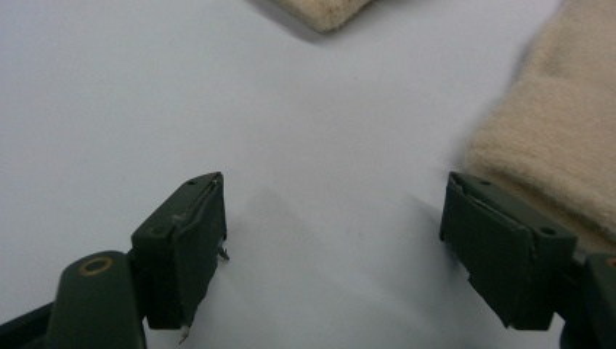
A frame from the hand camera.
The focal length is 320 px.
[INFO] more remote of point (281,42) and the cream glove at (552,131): point (281,42)
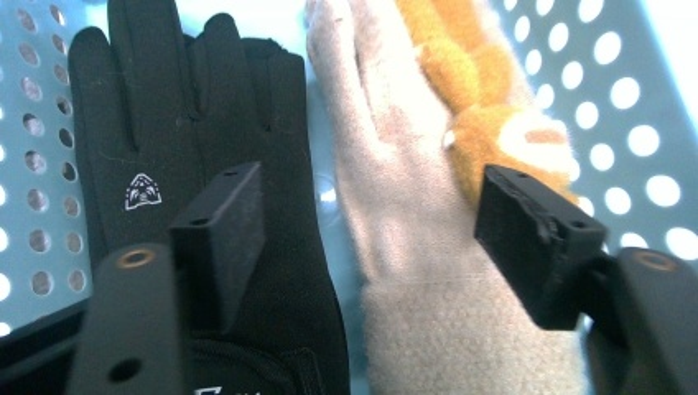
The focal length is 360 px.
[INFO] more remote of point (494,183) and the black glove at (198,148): the black glove at (198,148)
